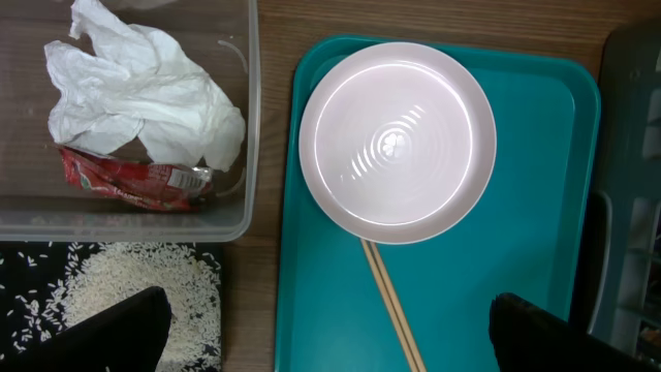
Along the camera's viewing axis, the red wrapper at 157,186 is 11.9 in out.
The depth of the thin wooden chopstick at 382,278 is 13.6 in.
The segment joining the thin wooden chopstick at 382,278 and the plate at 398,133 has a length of 5.8 in.
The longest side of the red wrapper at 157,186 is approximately 4.8 in.
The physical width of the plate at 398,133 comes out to 7.3 in.
